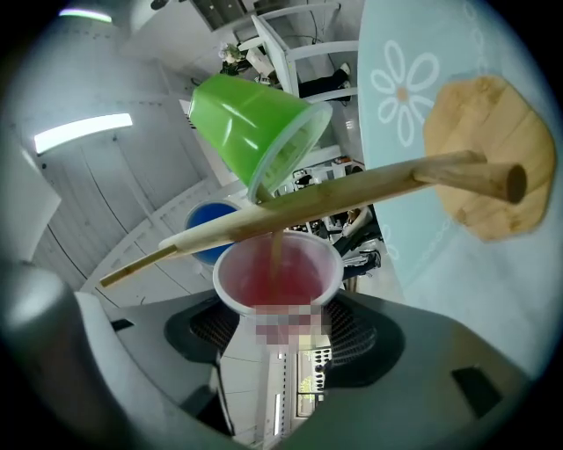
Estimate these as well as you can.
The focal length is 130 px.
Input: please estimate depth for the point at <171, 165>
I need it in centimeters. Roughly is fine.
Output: 190cm.
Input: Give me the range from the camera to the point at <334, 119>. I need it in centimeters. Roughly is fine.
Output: 191cm.
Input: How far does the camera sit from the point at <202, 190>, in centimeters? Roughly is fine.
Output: 261cm.
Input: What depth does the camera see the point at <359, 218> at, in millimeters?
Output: 938mm.
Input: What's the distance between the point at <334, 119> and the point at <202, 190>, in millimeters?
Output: 2964mm.
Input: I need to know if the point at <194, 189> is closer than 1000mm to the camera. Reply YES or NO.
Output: NO.
